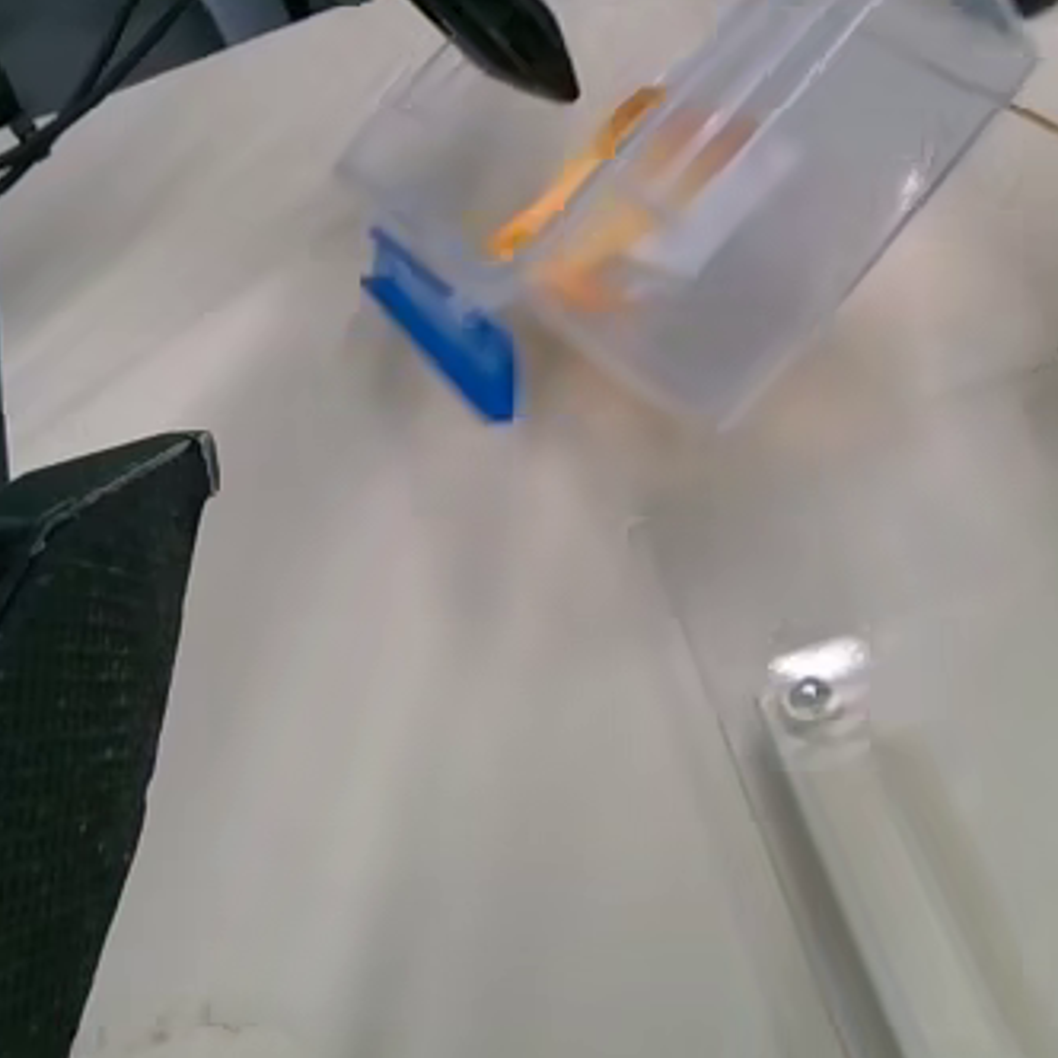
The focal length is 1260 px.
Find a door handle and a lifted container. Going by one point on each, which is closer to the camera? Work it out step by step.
Door handle: pixel (868, 877), depth ≈ 25.7 cm
Lifted container: pixel (696, 189), depth ≈ 31.4 cm
Depths: 25.7 < 31.4
Closer: door handle
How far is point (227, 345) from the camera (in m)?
0.468
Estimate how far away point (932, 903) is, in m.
0.250
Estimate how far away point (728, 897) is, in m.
0.266
